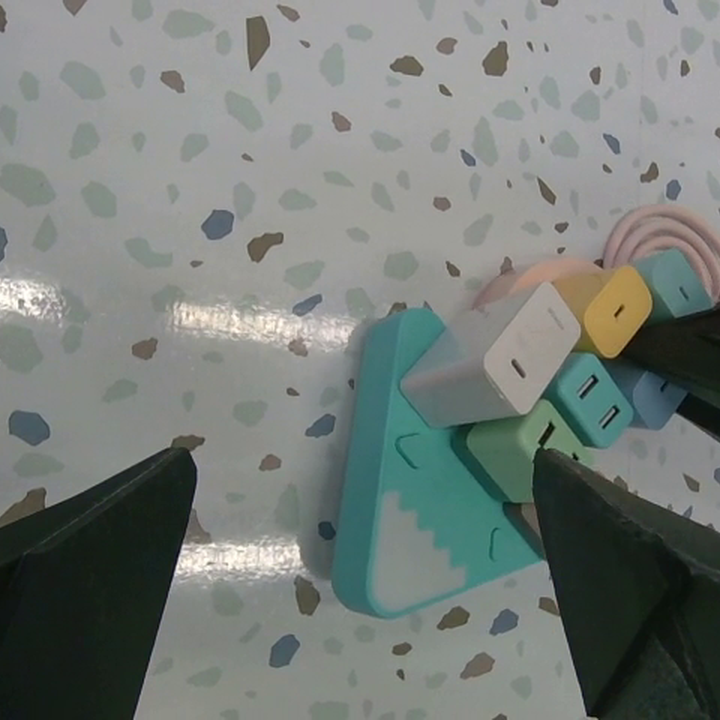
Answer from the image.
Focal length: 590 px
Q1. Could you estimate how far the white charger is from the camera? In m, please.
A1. Approx. 0.217 metres

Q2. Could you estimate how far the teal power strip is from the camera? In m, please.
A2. Approx. 0.246 metres

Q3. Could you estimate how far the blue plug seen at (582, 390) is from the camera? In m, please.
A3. Approx. 0.249 metres

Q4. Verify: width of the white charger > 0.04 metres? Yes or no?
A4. Yes

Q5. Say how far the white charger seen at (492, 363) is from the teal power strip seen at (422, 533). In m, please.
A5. Approx. 0.081 metres

